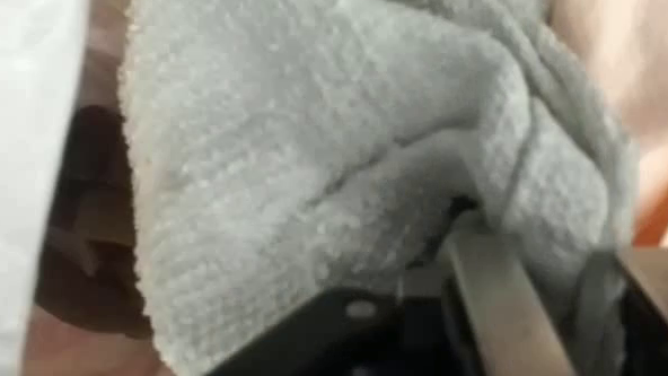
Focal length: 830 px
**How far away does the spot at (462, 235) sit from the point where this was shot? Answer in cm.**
13.1

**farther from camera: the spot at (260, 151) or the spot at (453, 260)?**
spot at (260, 151)

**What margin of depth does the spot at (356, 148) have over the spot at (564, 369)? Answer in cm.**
4.5

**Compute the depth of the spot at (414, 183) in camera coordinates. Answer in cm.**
14.2

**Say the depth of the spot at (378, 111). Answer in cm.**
14.0

